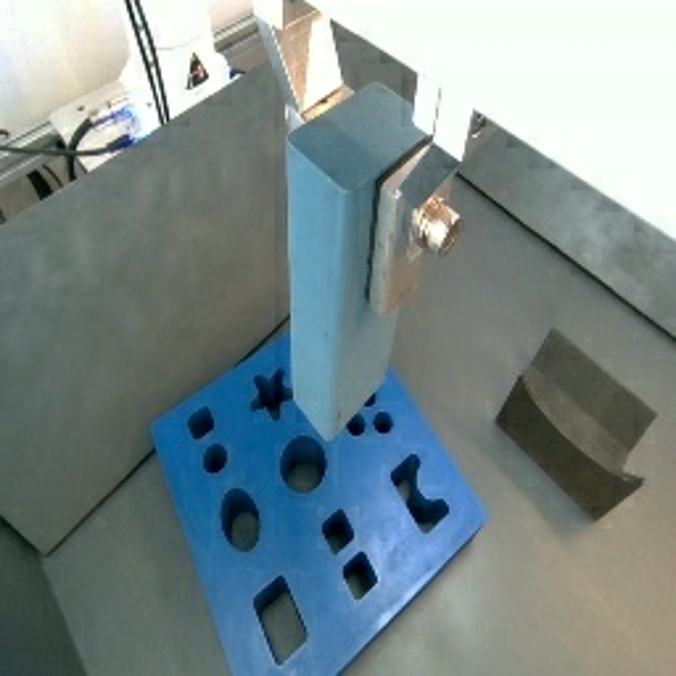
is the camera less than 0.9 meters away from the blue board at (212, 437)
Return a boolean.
true
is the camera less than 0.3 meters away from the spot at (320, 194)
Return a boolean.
true
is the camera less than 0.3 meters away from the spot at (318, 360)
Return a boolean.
true
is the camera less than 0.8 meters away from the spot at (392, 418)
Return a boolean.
true
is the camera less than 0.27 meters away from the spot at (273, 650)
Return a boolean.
false
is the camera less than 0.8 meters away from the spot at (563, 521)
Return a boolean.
true
